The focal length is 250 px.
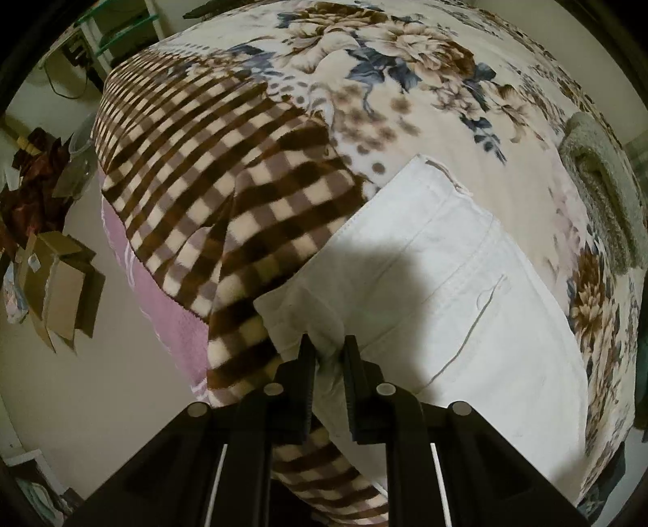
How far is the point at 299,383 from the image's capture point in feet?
0.279

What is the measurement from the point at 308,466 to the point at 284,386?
0.304 feet

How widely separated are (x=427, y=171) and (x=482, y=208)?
5.6 cm

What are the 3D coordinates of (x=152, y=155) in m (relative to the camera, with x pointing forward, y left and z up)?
(0.155, 0.149, 0.103)

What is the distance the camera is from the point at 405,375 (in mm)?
135

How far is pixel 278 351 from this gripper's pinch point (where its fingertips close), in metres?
0.027

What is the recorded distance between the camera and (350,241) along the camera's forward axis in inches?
5.71

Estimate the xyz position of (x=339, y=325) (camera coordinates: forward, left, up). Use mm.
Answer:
(130, -7, -26)

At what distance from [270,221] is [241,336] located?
0.069 meters

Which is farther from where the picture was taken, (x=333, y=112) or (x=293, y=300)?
(x=333, y=112)

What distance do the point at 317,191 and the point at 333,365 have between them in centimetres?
10.4

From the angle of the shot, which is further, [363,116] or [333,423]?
[363,116]

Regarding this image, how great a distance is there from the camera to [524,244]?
0.558 feet

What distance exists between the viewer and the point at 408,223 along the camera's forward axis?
0.148 m

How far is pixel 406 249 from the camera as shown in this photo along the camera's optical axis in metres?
0.145

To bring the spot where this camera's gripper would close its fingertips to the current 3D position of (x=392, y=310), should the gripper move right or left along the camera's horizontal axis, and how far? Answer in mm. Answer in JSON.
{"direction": "right", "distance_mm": 39}

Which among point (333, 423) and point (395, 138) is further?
point (395, 138)

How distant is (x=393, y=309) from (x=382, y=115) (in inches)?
6.31

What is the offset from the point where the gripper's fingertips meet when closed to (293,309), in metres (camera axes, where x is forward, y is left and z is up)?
(0.002, 0.017, 0.016)

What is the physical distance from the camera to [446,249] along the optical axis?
148 mm

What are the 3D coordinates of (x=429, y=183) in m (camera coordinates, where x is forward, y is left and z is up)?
(0.156, -0.072, 0.065)

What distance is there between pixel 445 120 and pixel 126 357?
0.873 metres

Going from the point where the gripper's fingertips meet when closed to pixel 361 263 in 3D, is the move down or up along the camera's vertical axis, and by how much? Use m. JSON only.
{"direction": "up", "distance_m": 0.042}

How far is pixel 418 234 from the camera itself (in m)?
0.147

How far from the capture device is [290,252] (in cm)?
14.1
